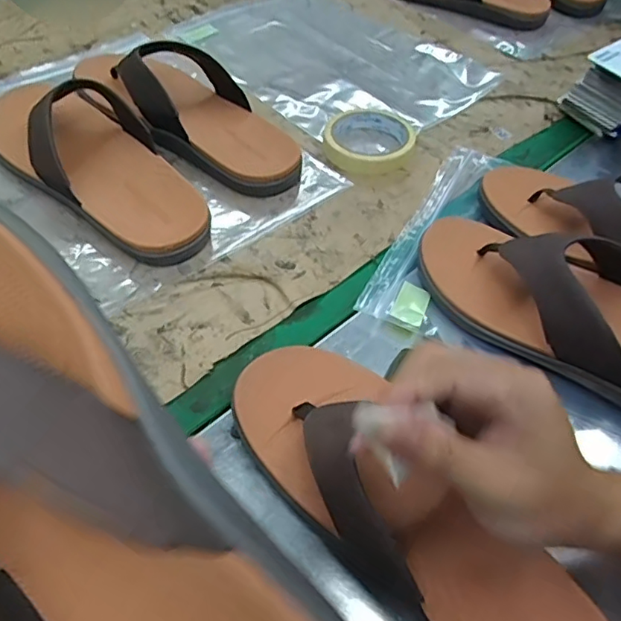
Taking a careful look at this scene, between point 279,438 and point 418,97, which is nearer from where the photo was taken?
point 279,438

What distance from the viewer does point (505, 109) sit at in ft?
2.163

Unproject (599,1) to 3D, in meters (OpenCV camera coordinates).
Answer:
(0.442, -0.473, 0.832)

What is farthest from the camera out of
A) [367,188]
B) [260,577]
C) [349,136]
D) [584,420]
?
[349,136]

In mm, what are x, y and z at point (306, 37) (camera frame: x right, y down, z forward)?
(-6, -381, 759)

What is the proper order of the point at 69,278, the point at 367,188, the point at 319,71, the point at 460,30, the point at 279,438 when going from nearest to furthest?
1. the point at 69,278
2. the point at 279,438
3. the point at 367,188
4. the point at 319,71
5. the point at 460,30

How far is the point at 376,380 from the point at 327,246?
16.7 centimetres

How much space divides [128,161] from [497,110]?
43.8 centimetres

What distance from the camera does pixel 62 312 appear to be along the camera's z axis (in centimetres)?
19.2

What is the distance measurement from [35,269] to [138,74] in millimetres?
414

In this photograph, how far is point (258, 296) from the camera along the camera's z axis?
0.458 m

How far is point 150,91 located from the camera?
21.28 inches

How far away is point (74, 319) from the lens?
0.190 metres

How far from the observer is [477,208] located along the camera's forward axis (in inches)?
20.86

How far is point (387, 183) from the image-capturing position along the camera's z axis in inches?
22.22

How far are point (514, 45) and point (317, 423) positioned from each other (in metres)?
0.699

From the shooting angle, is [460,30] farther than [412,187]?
Yes

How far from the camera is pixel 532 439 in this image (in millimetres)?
228

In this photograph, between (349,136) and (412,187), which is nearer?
(412,187)

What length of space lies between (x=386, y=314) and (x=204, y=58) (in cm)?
35.8

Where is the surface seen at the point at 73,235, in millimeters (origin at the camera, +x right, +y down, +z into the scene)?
(-214, -68, 491)

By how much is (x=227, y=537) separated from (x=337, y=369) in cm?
22.0

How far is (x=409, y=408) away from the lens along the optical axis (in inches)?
8.70
